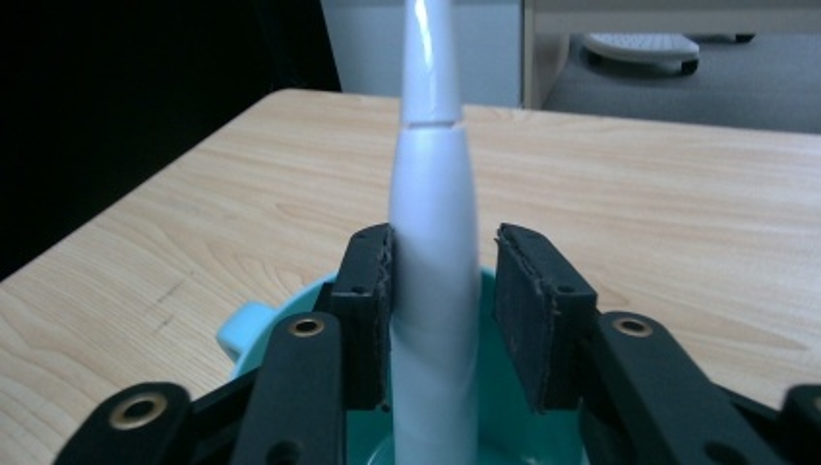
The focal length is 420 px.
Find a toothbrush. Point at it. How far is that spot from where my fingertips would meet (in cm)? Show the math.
Where the fingertips would meet: pixel (443, 256), depth ≈ 11.2 cm
Toothbrush: pixel (434, 322), depth ≈ 9.3 cm
Forward = object depth - fingertip depth = 9.3 - 11.2 = -1.9 cm
Right of the fingertips ≈ -0.3 cm
Down from the fingertips ≈ 1.3 cm
Distance = sqrt(forward^2 + right^2 + down^2) = sqrt((-1.9)^2 + (-0.3)^2 + 1.3^2) = 2.3 cm
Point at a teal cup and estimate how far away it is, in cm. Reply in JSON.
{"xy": [508, 429], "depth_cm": 16.9}
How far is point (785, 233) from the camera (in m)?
0.237
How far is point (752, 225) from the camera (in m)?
0.245
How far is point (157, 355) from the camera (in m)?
0.244
